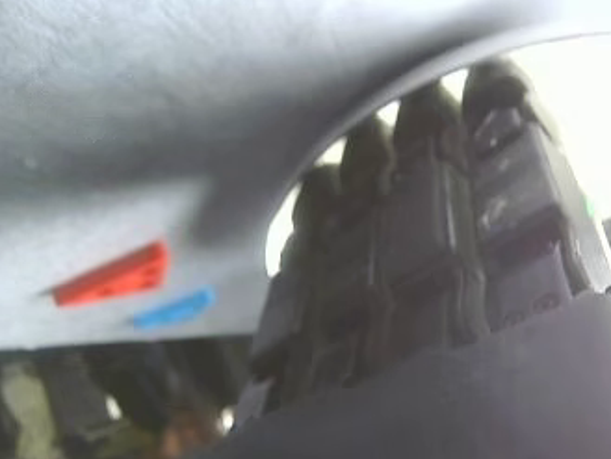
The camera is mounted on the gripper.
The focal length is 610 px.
Question: How far does the camera sit from pixel x=285, y=13 in cm?
Answer: about 12.8 cm

Question: I need to know: is pixel x=39, y=383 over 90 cm from the camera? Answer yes or no.
Answer: yes

Question: What distance separates pixel x=405, y=38 from the camera in cm?
Answer: about 16.0 cm

